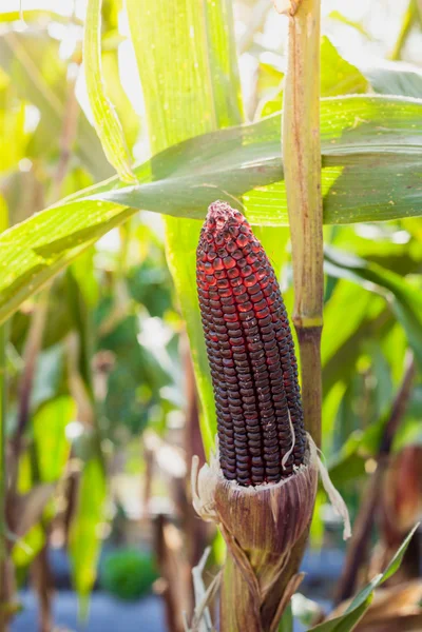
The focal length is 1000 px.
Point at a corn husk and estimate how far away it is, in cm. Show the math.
Position in the image: (257, 539)
Endpoints: (253, 630), (262, 485)
Apparent size = sqrt((262 - 253)^2 + (630 - 485)^2) = 145 px
Actual size: about 8.1 cm
Depth = focal length * actual size / apparent size = 1000 * 8.1 / 145 = 55.9 cm
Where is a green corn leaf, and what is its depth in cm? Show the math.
Position in the image: (88, 530)
Endpoints: (81, 614), (94, 456)
Apparent size = sqrt((94 - 81)^2 + (614 - 456)^2) = 159 px
Actual size: about 21.9 cm
Depth = focal length * actual size / apparent size = 1000 * 21.9 / 159 = 137.7 cm
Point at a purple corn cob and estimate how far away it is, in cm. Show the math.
Position in the image: (248, 353)
Endpoints: (223, 203), (269, 481)
Apparent size = sqrt((269 - 223)^2 + (481 - 203)^2) = 282 px
Actual size: about 14.8 cm
Depth = focal length * actual size / apparent size = 1000 * 14.8 / 282 = 52.5 cm
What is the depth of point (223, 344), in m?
0.524
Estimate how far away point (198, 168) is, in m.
0.618
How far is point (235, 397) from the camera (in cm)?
53.0
